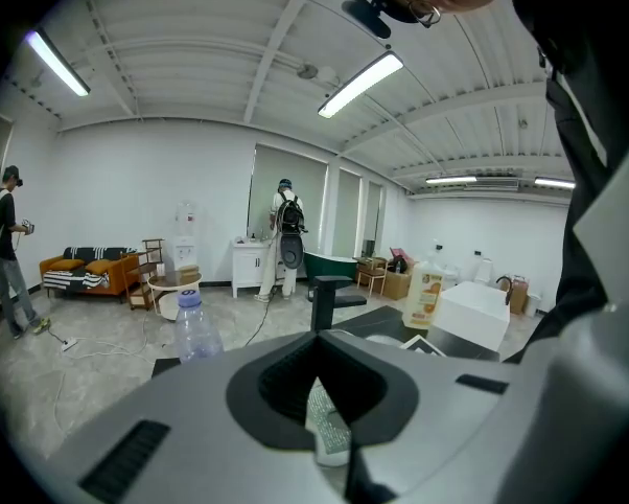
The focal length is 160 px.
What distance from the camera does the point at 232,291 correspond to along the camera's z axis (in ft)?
7.45

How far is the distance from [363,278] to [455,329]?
196.4cm

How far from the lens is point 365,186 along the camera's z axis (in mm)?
3687

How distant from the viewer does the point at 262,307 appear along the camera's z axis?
1.94 metres

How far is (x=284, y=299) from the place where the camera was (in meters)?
2.26

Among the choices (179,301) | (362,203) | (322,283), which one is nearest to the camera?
(179,301)

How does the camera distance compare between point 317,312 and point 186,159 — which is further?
point 186,159

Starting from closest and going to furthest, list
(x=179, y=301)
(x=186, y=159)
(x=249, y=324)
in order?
(x=179, y=301) → (x=249, y=324) → (x=186, y=159)

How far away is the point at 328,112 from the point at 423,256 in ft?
15.36

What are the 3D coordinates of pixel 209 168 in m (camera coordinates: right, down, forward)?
(-1.669, -1.332, 2.078)

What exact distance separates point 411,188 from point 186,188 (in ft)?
18.25

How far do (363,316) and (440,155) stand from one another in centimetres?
371.1

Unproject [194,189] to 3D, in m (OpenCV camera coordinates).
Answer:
(-1.854, -0.975, 2.017)

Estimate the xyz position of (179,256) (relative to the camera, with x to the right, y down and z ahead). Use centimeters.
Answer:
(-178.1, 5.4, 170.3)

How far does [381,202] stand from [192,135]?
14.774ft

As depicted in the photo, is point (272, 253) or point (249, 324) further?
point (272, 253)

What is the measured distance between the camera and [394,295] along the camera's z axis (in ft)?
8.33

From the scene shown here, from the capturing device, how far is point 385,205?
4.06m

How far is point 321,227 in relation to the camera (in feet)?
10.97

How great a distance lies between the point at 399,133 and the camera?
2.13 meters

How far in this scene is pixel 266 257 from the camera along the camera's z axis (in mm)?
2240

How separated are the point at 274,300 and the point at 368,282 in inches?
72.01
